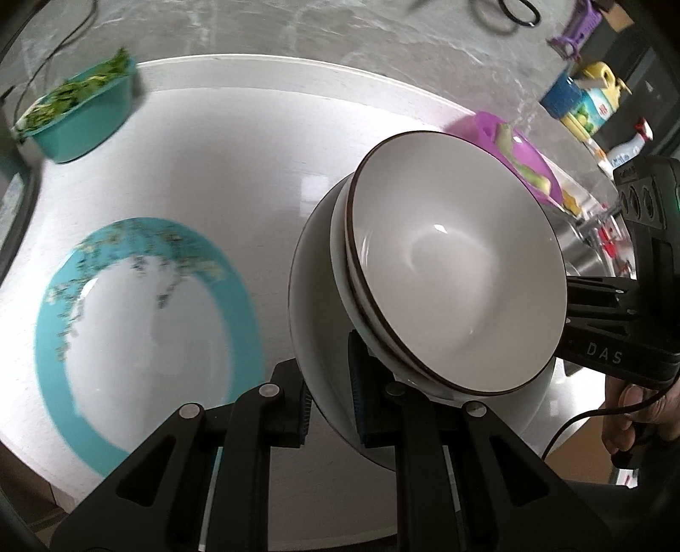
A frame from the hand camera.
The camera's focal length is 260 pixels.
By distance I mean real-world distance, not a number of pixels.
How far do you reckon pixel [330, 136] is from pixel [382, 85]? About 0.19m, straight-line.
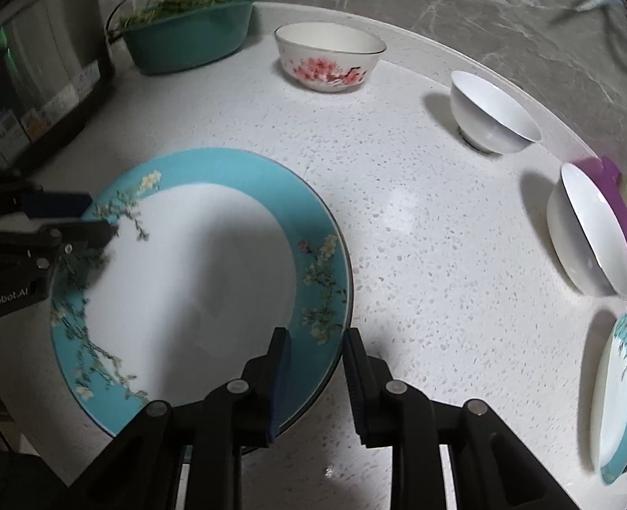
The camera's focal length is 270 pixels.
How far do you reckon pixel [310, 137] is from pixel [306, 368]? About 0.19m, straight-line.
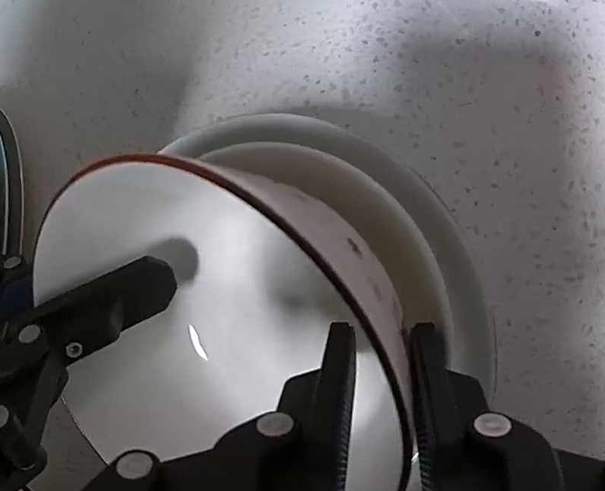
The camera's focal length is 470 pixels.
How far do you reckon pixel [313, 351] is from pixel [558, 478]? About 0.11m, straight-line.
